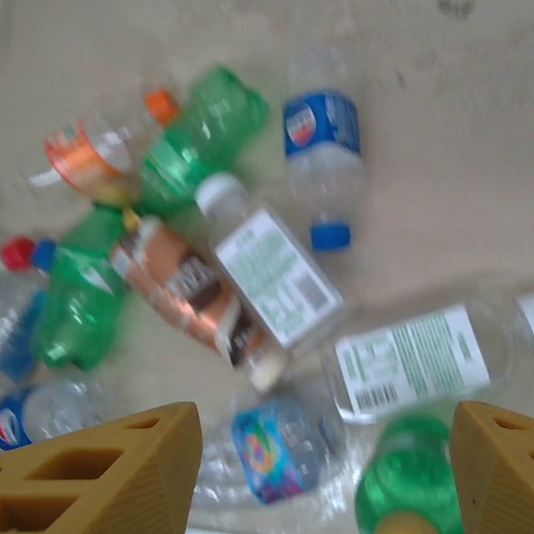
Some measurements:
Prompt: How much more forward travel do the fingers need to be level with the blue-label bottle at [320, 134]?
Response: I'd say 256mm.

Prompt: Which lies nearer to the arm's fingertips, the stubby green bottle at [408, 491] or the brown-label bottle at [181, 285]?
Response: The stubby green bottle is the nearer one.

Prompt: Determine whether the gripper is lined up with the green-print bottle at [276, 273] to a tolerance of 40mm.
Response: no

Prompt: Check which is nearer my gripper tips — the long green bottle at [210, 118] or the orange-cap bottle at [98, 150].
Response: Closest is the long green bottle.

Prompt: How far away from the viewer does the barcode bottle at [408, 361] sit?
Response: It's roughly 296mm from the lens.

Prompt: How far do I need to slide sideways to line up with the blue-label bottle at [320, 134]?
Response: Something like 6mm left.

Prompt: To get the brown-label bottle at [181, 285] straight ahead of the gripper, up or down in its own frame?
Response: The gripper should go down.

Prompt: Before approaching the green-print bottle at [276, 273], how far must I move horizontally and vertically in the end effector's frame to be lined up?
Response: You'd move 39mm left and 81mm down.

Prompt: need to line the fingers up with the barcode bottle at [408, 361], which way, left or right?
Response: Easy: right.

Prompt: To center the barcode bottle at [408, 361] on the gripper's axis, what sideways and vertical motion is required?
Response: The gripper should go 55mm right and 119mm down.

